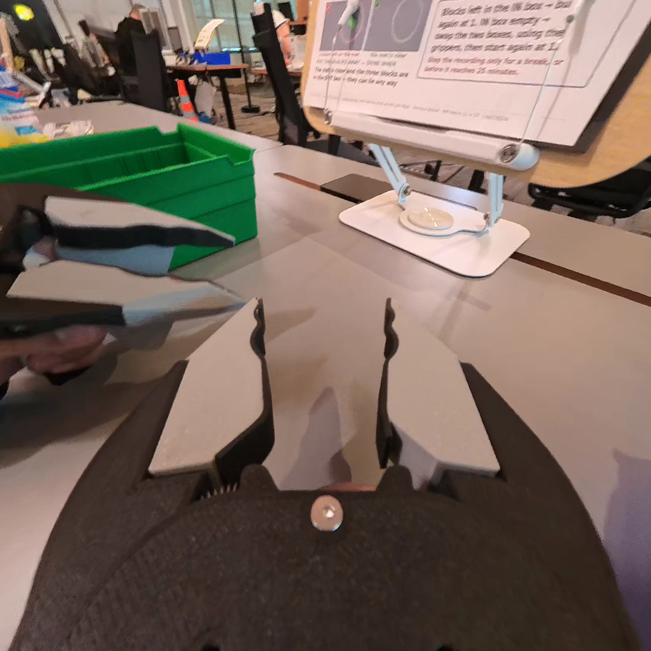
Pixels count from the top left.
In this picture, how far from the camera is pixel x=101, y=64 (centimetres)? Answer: Around 421.5 centimetres.
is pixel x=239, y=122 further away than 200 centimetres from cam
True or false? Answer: True
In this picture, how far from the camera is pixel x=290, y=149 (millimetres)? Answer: 682 millimetres from the camera.
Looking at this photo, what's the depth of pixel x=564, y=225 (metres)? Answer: Looks like 0.386 metres.
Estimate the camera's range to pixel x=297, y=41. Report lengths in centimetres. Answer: 260.3 centimetres from the camera.
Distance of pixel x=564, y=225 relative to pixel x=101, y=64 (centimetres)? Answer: About 663.9 centimetres, straight-line.
